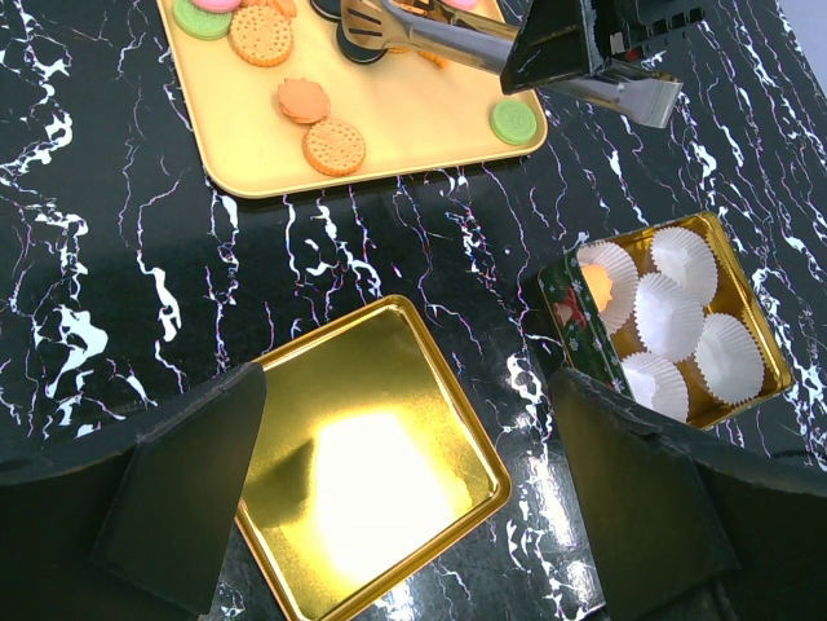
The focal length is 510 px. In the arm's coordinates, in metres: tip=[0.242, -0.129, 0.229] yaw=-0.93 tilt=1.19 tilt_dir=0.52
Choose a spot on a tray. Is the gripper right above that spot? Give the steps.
Tray: pixel (377, 468)
Going straight down, the gripper lands at: (317, 433)
Error right in the image ≈ 0.044 m
Error up in the image ≈ -0.023 m
Image right, in the arm's axes = (cos(yaw), sin(yaw)) = (cos(-0.93), sin(-0.93)) = (0.598, -0.802)
Image up, in the arm's axes = (-sin(yaw), cos(yaw)) = (0.802, 0.598)
Move = error right × image right + error up × image up = 0.044 × (0.598, -0.802) + (-0.023) × (0.802, 0.598) = (0.008, -0.049) m
New position = tip + move = (0.242, -0.129) + (0.008, -0.049) = (0.250, -0.178) m
Distance to move = √(0.008² + (-0.049)²) = 0.050 m
Lined up (within 0.02 m)? 0.050 ≥ 0.02, so no
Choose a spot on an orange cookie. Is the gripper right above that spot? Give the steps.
Orange cookie: pixel (334, 142)
Going straight down, the gripper lands at: (317, 433)
Error right in the image ≈ -0.004 m
Error up in the image ≈ 0.222 m
Image right, in the arm's axes = (cos(yaw), sin(yaw)) = (cos(-0.93), sin(-0.93)) = (0.598, -0.802)
Image up, in the arm's axes = (-sin(yaw), cos(yaw)) = (0.802, 0.598)
Move = error right × image right + error up × image up = -0.004 × (0.598, -0.802) + 0.222 × (0.802, 0.598) = (0.176, 0.136) m
New position = tip + move = (0.242, -0.129) + (0.176, 0.136) = (0.418, 0.007) m
Distance to move = √(0.176² + 0.136²) = 0.222 m
Lined up (within 0.02 m)? 0.222 ≥ 0.02, so no
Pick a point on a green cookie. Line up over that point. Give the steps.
Green cookie: pixel (512, 117)
Going straight down, the gripper lands at: (317, 433)
Error right in the image ≈ 0.155 m
Error up in the image ≈ 0.288 m
Image right, in the arm's axes = (cos(yaw), sin(yaw)) = (cos(-0.93), sin(-0.93)) = (0.598, -0.802)
Image up, in the arm's axes = (-sin(yaw), cos(yaw)) = (0.802, 0.598)
Move = error right × image right + error up × image up = 0.155 × (0.598, -0.802) + 0.288 × (0.802, 0.598) = (0.324, 0.048) m
New position = tip + move = (0.242, -0.129) + (0.324, 0.048) = (0.566, -0.081) m
Distance to move = √(0.324² + 0.048²) = 0.328 m
Already lined up (within 0.02 m)? 0.328 ≥ 0.02, so no
